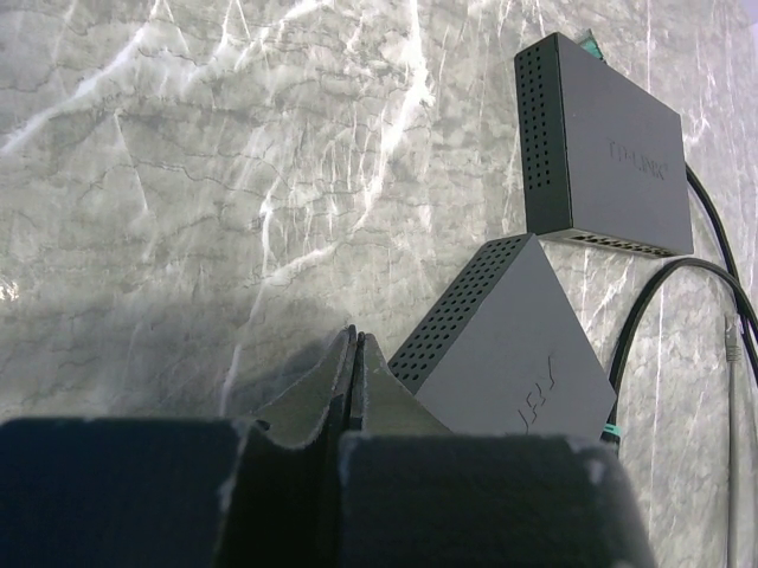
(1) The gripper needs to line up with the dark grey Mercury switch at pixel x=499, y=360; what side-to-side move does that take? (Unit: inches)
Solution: Right by 2.0in
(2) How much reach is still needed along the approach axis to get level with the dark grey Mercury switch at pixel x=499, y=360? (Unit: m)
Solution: 0.008m
